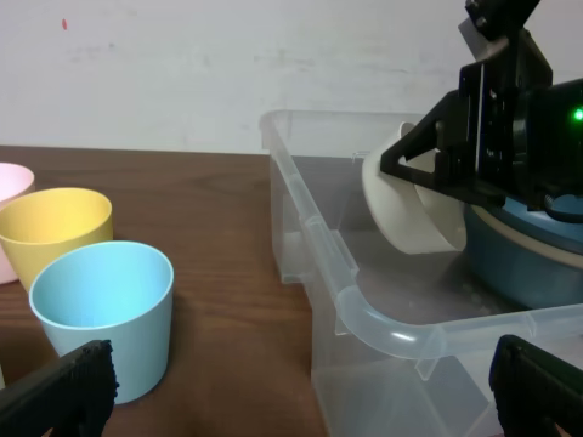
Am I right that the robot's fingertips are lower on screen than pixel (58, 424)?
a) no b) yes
a

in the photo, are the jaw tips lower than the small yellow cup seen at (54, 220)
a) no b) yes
b

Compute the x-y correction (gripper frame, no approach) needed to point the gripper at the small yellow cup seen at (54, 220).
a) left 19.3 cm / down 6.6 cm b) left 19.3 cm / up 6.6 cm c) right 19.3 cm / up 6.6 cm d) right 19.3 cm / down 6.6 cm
a

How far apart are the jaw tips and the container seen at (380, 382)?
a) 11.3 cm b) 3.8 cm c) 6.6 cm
a

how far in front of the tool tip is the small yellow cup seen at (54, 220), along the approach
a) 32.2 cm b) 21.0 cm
b

